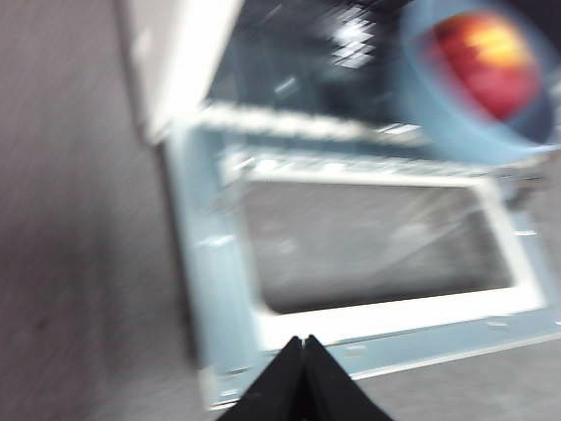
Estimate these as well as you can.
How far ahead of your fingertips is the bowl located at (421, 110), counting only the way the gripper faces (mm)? roughly 233 mm
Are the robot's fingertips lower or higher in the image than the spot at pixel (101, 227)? lower
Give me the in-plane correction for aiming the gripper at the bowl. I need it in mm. right 83 mm, then up 43 mm
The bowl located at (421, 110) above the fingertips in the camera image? yes
